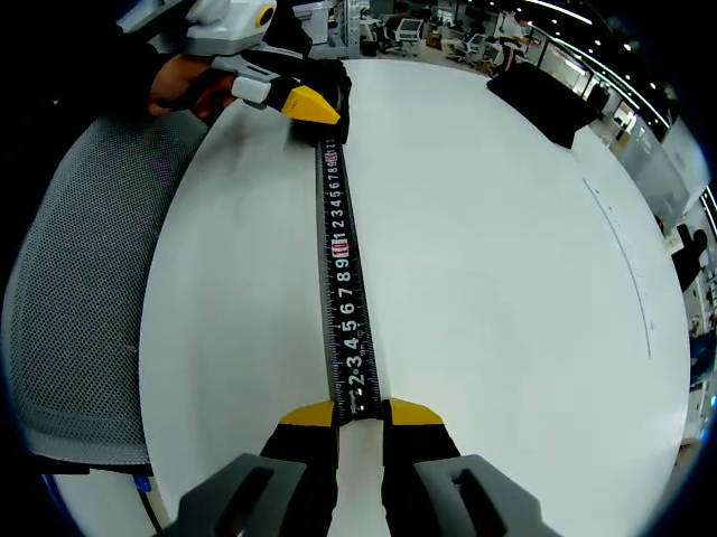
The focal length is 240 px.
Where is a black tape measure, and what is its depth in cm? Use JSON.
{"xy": [347, 327], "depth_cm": 12.0}
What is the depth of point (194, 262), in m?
0.156
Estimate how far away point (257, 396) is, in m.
0.123
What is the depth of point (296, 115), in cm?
16.7
